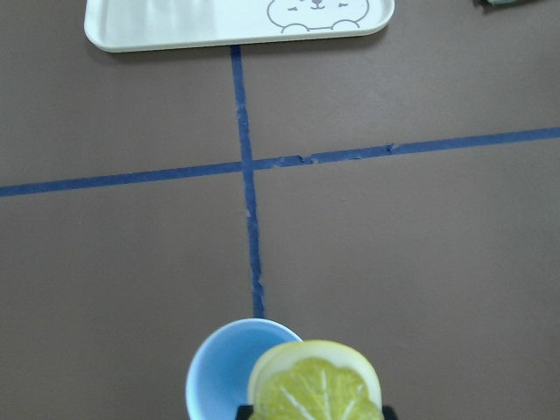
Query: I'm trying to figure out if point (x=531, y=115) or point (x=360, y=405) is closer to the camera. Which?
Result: Pretty sure it's point (x=360, y=405).
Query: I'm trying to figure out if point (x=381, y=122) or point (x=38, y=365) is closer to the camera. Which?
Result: Pretty sure it's point (x=38, y=365).
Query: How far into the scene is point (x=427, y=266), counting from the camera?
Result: I'd estimate 33.2 cm.
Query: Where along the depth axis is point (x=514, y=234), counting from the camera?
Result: Maybe 33.7 cm.
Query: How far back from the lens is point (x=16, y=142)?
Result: Approximately 37.8 cm.
